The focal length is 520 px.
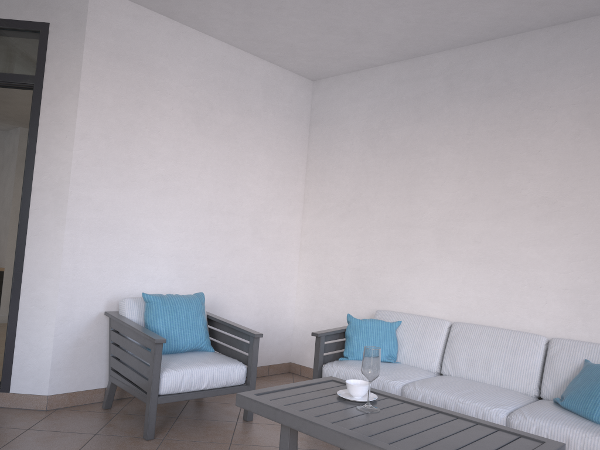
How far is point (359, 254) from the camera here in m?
4.63

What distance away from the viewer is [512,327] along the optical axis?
3.65m

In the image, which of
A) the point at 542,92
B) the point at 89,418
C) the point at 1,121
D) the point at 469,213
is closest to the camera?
the point at 89,418

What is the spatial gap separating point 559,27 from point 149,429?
377 cm

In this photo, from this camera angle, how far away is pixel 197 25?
4.12 m

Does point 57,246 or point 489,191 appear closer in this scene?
point 57,246

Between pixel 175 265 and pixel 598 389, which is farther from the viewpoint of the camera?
pixel 175 265

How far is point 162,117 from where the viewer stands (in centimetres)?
400

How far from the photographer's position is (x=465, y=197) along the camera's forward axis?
399cm

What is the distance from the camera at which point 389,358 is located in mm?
3846

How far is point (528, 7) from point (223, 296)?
3158 mm

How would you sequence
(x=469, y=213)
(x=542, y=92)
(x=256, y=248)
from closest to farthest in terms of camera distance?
(x=542, y=92), (x=469, y=213), (x=256, y=248)

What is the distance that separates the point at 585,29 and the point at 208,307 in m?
3.47

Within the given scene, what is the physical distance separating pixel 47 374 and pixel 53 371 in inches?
1.5

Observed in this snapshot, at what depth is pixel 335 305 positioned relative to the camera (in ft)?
15.6

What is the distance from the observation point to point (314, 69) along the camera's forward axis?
4.89m

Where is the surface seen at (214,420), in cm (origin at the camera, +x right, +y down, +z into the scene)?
(-58, 132, 350)

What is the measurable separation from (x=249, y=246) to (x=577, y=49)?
116 inches

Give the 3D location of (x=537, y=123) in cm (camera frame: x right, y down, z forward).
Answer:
(168, -71, 367)

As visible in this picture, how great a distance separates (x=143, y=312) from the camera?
3639mm

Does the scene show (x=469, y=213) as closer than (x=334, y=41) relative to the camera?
Yes

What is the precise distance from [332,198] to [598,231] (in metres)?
2.27

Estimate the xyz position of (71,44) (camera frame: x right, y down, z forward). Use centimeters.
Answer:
(-156, -124, 355)
